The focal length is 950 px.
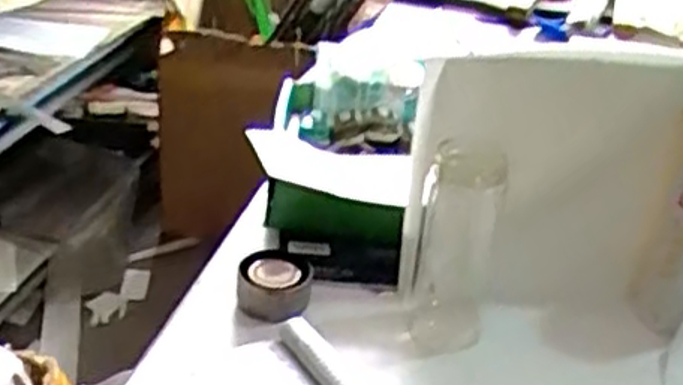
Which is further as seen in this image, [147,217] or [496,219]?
[147,217]

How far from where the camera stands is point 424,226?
2.474ft

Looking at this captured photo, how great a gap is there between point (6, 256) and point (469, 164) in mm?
1190

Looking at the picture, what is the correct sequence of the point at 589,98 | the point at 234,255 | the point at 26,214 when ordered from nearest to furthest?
the point at 589,98 → the point at 234,255 → the point at 26,214

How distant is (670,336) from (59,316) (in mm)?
1220

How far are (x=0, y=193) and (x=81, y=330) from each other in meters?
0.307

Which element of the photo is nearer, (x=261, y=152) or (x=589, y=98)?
(x=589, y=98)

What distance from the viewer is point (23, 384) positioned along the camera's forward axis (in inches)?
39.36

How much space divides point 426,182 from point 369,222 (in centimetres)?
10.9

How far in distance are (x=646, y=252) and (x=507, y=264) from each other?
134 millimetres

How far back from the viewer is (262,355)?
73.1 cm

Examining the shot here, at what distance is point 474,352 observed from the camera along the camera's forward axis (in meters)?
0.767

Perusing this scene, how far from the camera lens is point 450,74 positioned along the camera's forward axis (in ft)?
2.477

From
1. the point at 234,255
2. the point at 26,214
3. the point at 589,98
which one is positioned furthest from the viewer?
the point at 26,214

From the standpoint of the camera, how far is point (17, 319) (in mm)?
1789

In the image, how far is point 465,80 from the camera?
74.3 centimetres

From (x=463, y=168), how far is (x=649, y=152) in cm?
16.6

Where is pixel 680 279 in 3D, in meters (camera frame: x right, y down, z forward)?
(0.293, 0.075, 0.811)

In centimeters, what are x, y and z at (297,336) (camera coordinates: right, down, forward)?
(-3.4, 11.2, 74.5)

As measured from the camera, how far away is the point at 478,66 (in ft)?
2.450

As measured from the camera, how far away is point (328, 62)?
1.147 m

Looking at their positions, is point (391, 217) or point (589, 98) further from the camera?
point (391, 217)

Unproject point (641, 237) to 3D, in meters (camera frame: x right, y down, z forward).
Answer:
(0.260, 0.039, 0.814)
